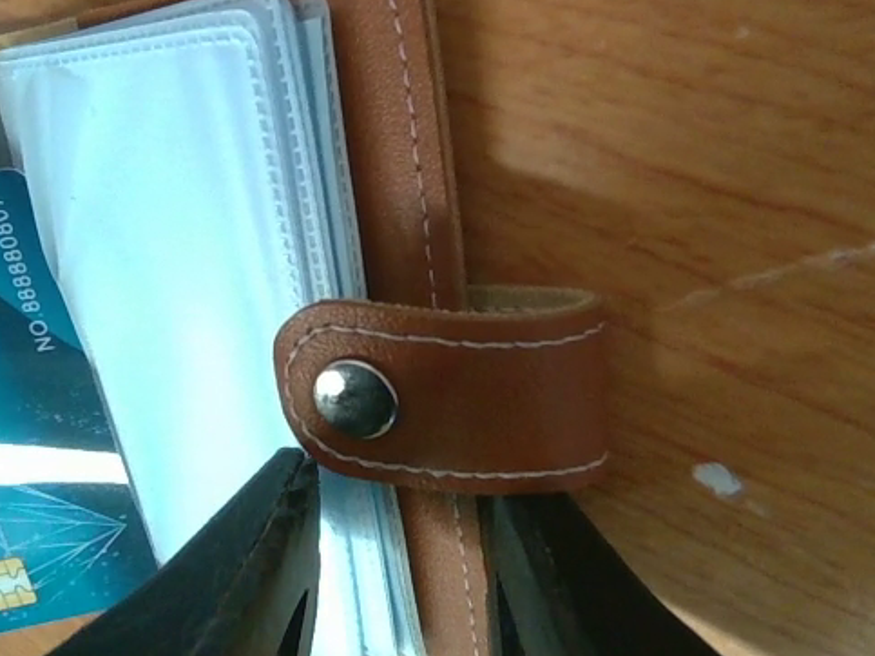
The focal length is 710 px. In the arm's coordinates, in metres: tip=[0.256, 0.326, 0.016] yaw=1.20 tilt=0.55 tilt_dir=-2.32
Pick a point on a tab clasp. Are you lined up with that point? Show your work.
Tab clasp: pixel (450, 390)
Going straight down, the gripper lands at: (414, 479)
Offset right in the picture: about 0.011 m
Offset up in the picture: about 0.021 m
Picture right, in the arm's axes = (cos(yaw), sin(yaw)) = (cos(1.20), sin(1.20)) = (0.362, 0.932)
Picture up, in the arm's axes = (-sin(yaw), cos(yaw)) = (-0.932, 0.362)
Move = offset right * picture right + offset up * picture up = 0.011 * (0.362, 0.932) + 0.021 * (-0.932, 0.362) = (-0.016, 0.018) m
Goal = tip + move = (0.256, 0.326) + (-0.016, 0.018) = (0.240, 0.344) m
Length of the move = sqrt((-0.016)^2 + 0.018^2) = 0.024 m
Lined up (within 0.02 m)? 0.024 >= 0.02, so no
